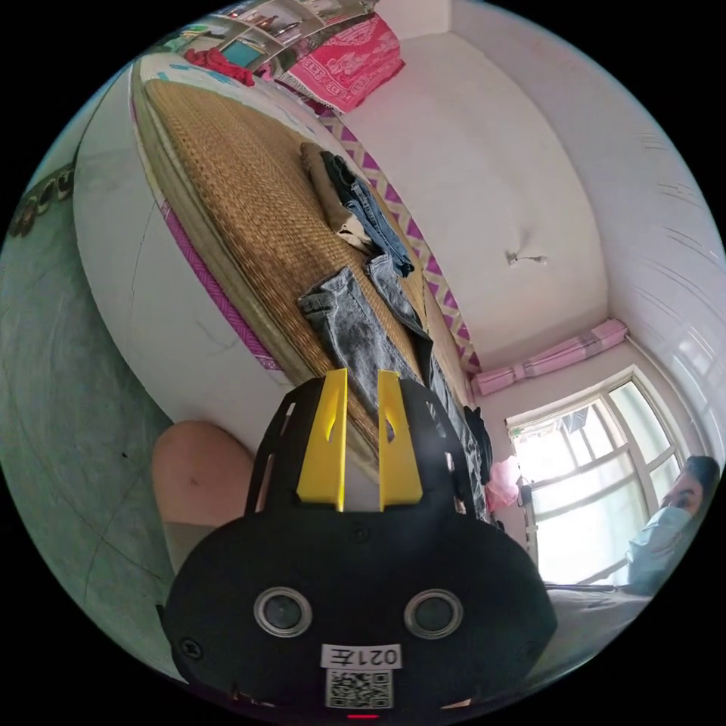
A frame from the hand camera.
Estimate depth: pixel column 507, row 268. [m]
about 2.49 m
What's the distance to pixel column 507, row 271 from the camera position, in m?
about 2.52 m
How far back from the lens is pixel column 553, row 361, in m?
about 2.61 m
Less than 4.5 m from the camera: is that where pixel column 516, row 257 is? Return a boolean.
true
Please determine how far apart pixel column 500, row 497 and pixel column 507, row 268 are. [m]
about 2.99 m
